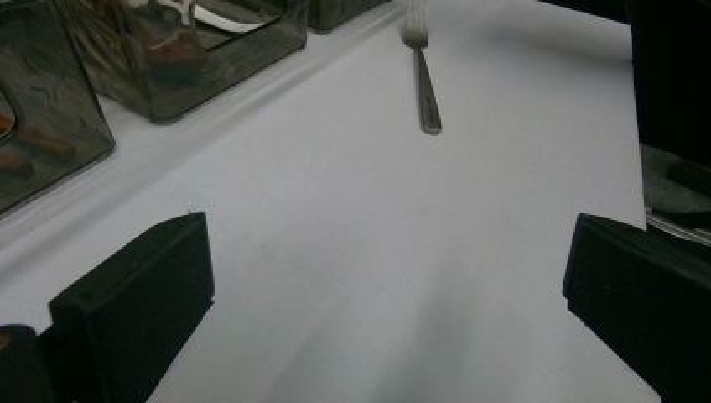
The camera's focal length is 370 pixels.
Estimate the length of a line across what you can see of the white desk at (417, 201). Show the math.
Actual size ≈ 31.7 cm
Endpoints: (37, 201), (641, 201)
Apparent size = 641 - 37 = 604 px
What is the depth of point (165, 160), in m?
0.190
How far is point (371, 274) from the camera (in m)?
0.158
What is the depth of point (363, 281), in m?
0.155
